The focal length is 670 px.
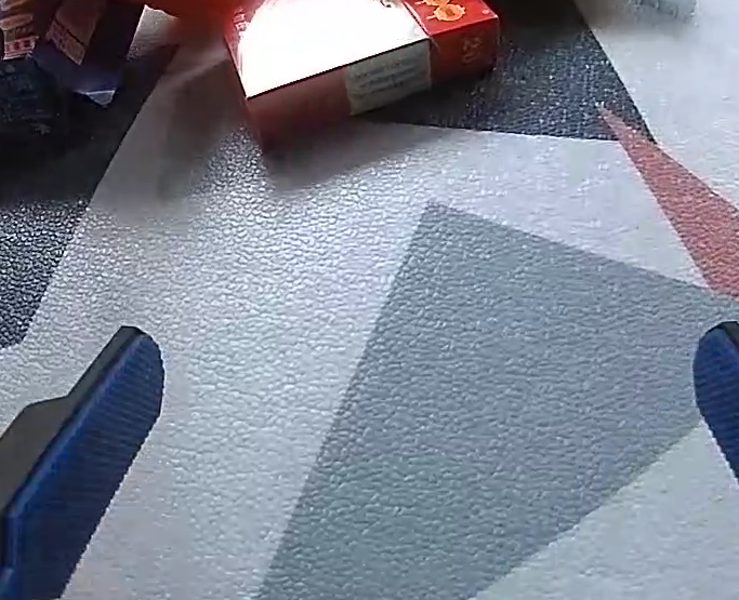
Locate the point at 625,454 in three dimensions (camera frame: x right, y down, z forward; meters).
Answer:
(0.060, 0.040, 0.151)

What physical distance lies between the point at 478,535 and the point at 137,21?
0.223 meters

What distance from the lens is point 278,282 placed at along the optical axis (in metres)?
0.187

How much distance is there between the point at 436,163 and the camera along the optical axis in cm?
20.2

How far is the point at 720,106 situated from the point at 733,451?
152mm

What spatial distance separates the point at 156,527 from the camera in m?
0.155

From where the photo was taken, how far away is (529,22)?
0.763 ft

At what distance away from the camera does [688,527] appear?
0.139m

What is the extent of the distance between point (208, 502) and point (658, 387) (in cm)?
11.5

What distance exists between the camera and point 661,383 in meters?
0.158

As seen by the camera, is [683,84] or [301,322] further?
[683,84]

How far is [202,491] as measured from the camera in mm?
159

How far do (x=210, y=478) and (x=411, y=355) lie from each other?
6.0 centimetres

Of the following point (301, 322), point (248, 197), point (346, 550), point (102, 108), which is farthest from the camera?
point (102, 108)

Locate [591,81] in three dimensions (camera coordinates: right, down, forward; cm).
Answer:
(7.7, -7.4, 21.3)

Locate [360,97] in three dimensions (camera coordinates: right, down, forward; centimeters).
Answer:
(-0.3, -6.5, 20.8)

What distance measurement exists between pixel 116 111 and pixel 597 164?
0.567ft

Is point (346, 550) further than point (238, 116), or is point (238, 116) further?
point (238, 116)

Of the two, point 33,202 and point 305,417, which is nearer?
point 305,417

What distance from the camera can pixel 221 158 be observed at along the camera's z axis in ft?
0.698

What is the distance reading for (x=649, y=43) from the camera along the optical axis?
0.722 feet

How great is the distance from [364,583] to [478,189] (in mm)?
117

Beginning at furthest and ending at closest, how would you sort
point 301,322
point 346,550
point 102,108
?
point 102,108
point 301,322
point 346,550
